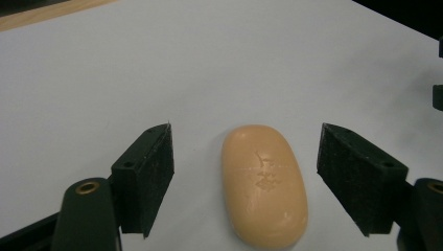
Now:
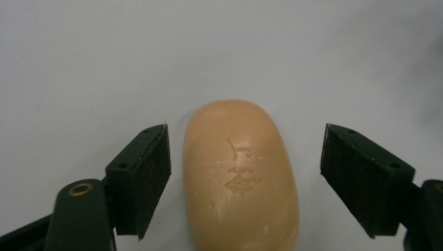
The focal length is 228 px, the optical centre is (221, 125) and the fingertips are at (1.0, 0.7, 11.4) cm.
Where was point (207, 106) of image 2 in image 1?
[237, 128]
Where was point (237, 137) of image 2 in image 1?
[263, 151]
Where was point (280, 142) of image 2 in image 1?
[293, 156]
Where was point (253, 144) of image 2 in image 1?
[274, 157]
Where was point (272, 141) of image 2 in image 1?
[287, 155]
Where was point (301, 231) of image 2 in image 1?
[309, 222]
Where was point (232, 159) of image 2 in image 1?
[260, 167]
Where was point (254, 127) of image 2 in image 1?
[274, 144]
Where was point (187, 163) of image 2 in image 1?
[226, 169]
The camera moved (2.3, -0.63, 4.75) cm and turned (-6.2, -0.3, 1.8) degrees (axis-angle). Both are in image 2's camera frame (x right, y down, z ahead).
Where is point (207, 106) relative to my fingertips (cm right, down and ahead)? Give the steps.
In image 1: (237, 128)
Lens distortion: small
Corrected for the turn = (237, 128) rotated by (6.2, 0.3, -1.8) degrees = (238, 103)
Shift in x = 238 − 207 = 31 px
Pixels from centre = 238 − 221 = 17 px
Depth = (focal length × move right − pixels from centre × move ahead) ÷ shift = (228 × 2.3 − 17 × 4.75) ÷ 31 = (524.4 − 80.75) ÷ 31 = 443.65 ÷ 31 = 14.3 cm
Right of the camera = (x − centre x) × depth ÷ focal length = (207 − 221) × 14.3 ÷ 228 = -0.9 cm
Down from the camera = (y − centre y) × depth ÷ focal length = (106 − 125) × 14.3 ÷ 228 = -1.2 cm
From the fingertips = (right, down, depth) − fingertips = (-0.9, -1.2, 14.3) − (1.0, 0.7, 11.4) = (-1.9, -1.9, 2.9) cm
Would closing now pinch that exact spot? no
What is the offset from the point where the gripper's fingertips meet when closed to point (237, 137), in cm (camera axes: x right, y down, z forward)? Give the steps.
In image 1: (263, 151)
Lens distortion: small
Corrected for the turn = (263, 151) rotated by (6.2, 0.3, -1.8) degrees = (264, 125)
Shift in x = 264 − 237 = 27 px
Pixels from centre = 264 − 221 = 43 px
Depth = (focal length × move right − pixels from centre × move ahead) ÷ shift = (228 × 2.3 − 43 × 4.75) ÷ 27 = (524.4 − 204.25) ÷ 27 = 320.15 ÷ 27 = 11.9 cm
Right of the camera = (x − centre x) × depth ÷ focal length = (237 − 221) × 11.9 ÷ 228 = 0.8 cm
Down from the camera = (y − centre y) × depth ÷ focal length = (137 − 125) × 11.9 ÷ 228 = 0.6 cm
From the fingertips = (right, down, depth) − fingertips = (0.8, 0.6, 11.9) − (1.0, 0.7, 11.4) = (-0.2, -0.1, 0.5) cm
Would closing now pinch that exact spot? maybe
